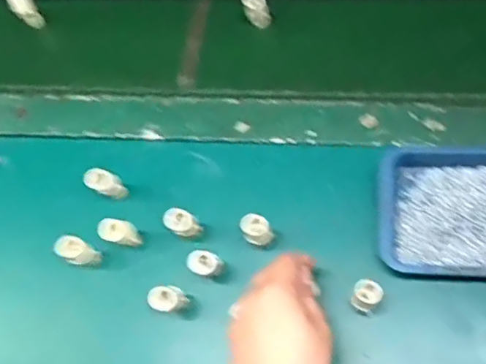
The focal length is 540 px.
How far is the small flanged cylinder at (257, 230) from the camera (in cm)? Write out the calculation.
Endpoints: (240, 230), (272, 230)
True size: about 2.9 cm
Size in pixels = 272 - 240 = 32 px
Depth = focal length * true size / size in pixels = 540 * 2.9 / 32 = 48.9 cm
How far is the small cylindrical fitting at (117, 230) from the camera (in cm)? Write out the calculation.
Endpoints: (96, 229), (141, 237)
True size: about 4.2 cm
Size in pixels = sqrt((141 - 96)^2 + (237 - 229)^2) = 46 px
Depth = focal length * true size / size in pixels = 540 * 4.2 / 46 = 49.3 cm
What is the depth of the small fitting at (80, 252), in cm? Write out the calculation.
Endpoints: (58, 237), (98, 264)
True size: about 4.4 cm
Size in pixels = sqrt((98 - 58)^2 + (264 - 237)^2) = 48 px
Depth = focal length * true size / size in pixels = 540 * 4.4 / 48 = 49.5 cm
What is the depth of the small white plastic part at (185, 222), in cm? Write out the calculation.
Endpoints: (164, 212), (200, 234)
True size: about 3.8 cm
Size in pixels = sqrt((200 - 164)^2 + (234 - 212)^2) = 42 px
Depth = focal length * true size / size in pixels = 540 * 3.8 / 42 = 48.9 cm
